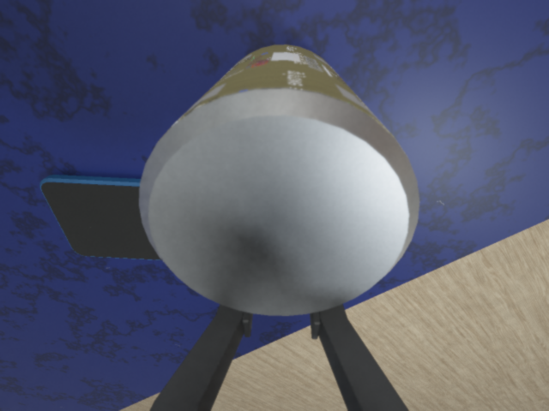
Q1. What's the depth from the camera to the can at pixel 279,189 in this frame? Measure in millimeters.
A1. around 62mm

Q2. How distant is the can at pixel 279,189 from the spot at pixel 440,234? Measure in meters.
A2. around 0.195m

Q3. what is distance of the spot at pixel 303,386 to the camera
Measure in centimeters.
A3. around 205.1cm

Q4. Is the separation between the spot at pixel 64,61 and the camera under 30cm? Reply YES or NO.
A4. YES

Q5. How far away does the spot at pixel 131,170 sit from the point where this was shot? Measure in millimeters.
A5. around 186mm

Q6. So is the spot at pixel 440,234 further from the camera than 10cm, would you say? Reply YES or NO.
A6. YES

